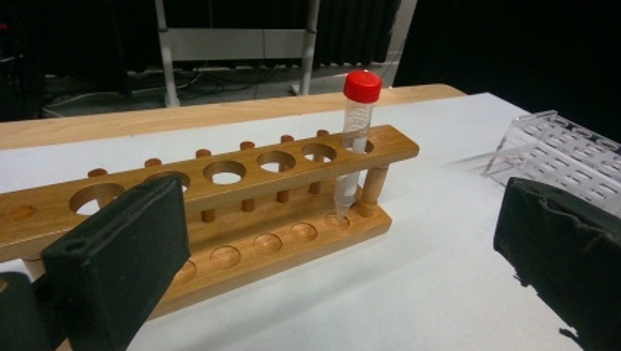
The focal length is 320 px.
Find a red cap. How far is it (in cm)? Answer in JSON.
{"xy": [363, 82], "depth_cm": 17.9}
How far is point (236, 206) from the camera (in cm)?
25.1
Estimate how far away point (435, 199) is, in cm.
31.8
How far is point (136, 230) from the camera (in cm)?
6.5
